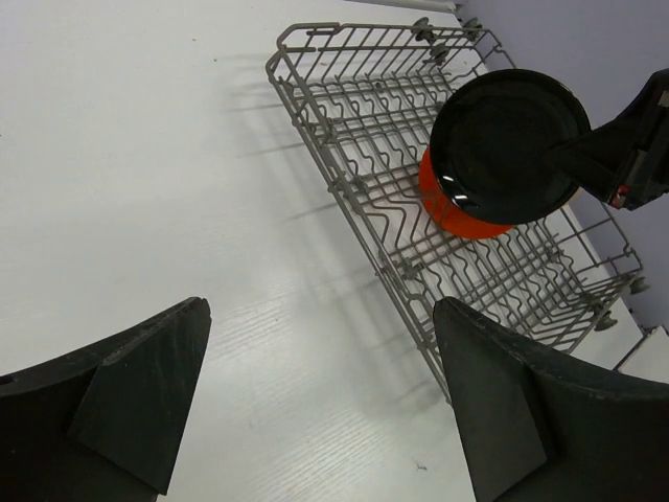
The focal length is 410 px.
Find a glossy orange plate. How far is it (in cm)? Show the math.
Location: (456, 222)
Edge pixels: (419, 175), (489, 238)
Span in pixels = sqrt((489 - 419)**2 + (238 - 175)**2) = 94 px
True span ~ 12.2 cm
Depth = focal length * true span / span in pixels = 410 * 12.2 / 94 = 53.2 cm
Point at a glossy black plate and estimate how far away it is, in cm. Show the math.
Location: (500, 122)
Edge pixels: (492, 221), (523, 70)
Span in pixels = sqrt((523 - 492)**2 + (221 - 70)**2) = 154 px
True span ~ 14.5 cm
Depth = focal length * true span / span in pixels = 410 * 14.5 / 154 = 38.6 cm
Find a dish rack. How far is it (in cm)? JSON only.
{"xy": [363, 89], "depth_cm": 57.6}
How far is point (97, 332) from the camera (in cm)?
31.6
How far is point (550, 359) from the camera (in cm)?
8.7
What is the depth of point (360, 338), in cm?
42.8
